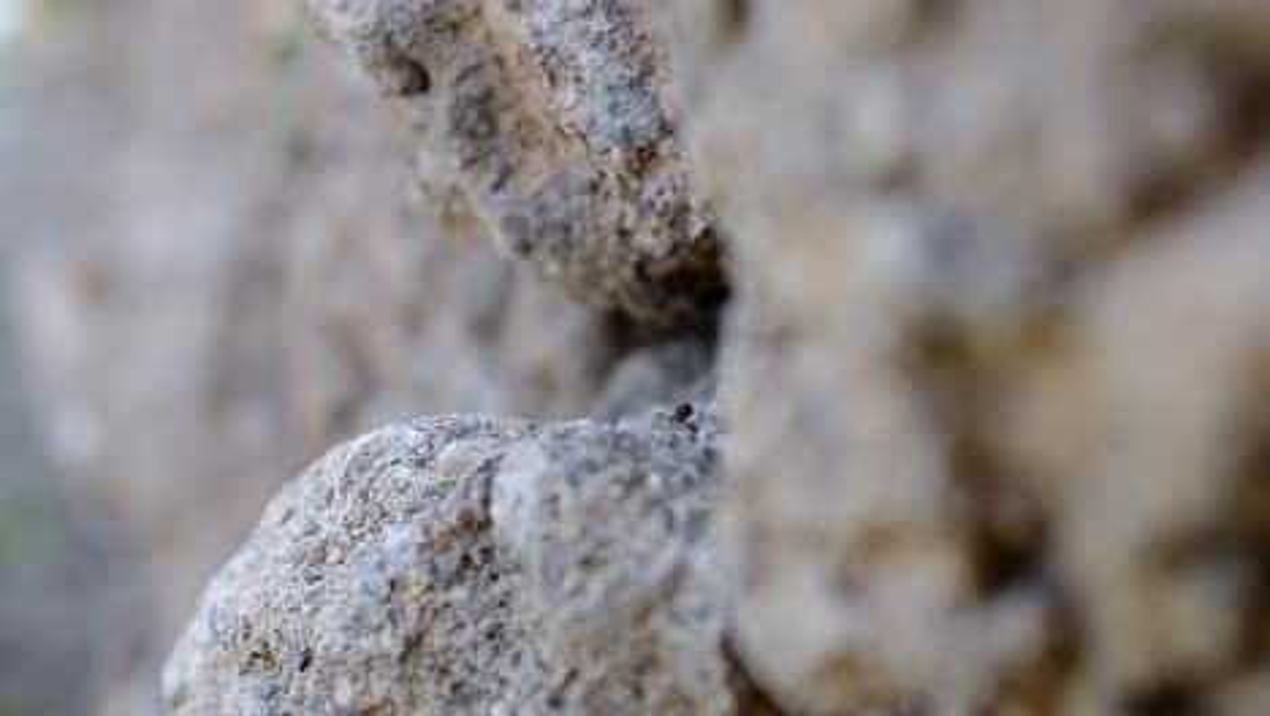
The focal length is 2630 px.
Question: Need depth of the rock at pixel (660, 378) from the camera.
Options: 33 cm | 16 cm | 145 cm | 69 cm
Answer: 69 cm

